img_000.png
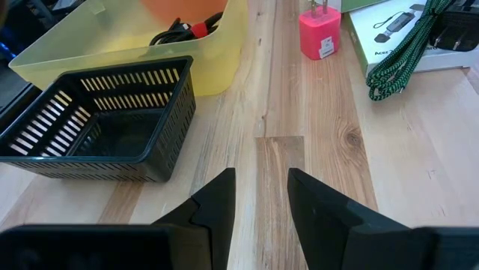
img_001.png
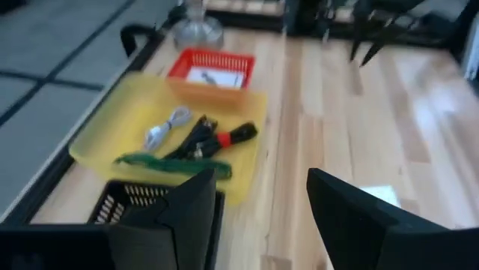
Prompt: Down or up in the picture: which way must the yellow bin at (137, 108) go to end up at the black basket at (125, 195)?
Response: down

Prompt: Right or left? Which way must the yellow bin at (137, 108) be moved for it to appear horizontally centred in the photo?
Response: right

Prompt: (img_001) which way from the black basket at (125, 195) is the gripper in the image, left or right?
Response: right

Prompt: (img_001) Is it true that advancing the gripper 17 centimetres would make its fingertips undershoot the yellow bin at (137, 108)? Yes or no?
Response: yes

